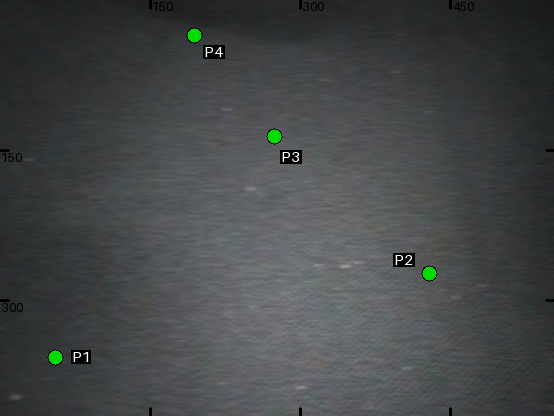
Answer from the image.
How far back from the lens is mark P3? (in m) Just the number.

0.154

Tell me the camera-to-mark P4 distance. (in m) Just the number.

0.163

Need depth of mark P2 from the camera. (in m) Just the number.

0.145

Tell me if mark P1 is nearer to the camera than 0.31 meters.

Yes

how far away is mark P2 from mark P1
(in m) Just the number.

0.066

